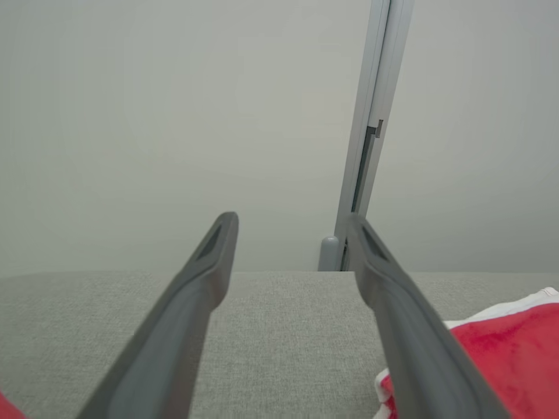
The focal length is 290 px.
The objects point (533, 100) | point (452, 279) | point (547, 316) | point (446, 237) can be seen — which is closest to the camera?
point (547, 316)

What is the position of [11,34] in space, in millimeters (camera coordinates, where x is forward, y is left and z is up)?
(446, 424, 278)

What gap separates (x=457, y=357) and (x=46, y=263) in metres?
0.81

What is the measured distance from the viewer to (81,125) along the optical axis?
0.51 m

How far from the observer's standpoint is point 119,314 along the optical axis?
10.65 inches

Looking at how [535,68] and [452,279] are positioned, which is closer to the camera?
[452,279]

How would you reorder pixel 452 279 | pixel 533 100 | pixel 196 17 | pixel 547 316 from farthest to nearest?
pixel 533 100, pixel 196 17, pixel 452 279, pixel 547 316

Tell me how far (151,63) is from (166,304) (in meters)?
0.51

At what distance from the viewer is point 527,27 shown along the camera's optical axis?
1.424 feet

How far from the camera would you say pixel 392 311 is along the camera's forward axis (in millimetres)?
69

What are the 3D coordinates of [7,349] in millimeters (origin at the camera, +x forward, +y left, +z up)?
(233, 217, -112)

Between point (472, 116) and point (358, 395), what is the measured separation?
532 mm

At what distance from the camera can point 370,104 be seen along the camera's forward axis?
0.50 meters

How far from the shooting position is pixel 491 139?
1.720 feet

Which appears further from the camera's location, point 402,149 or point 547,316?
point 402,149

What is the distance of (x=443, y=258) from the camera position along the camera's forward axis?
65.5 cm

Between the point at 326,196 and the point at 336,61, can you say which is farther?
the point at 326,196

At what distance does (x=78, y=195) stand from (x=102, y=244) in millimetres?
116

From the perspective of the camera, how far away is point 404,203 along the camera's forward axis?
0.59 m

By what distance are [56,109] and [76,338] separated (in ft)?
1.43

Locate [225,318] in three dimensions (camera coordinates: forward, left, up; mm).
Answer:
(266, 49, -99)

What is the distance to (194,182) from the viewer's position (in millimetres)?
564

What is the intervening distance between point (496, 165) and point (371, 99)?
30.5 cm
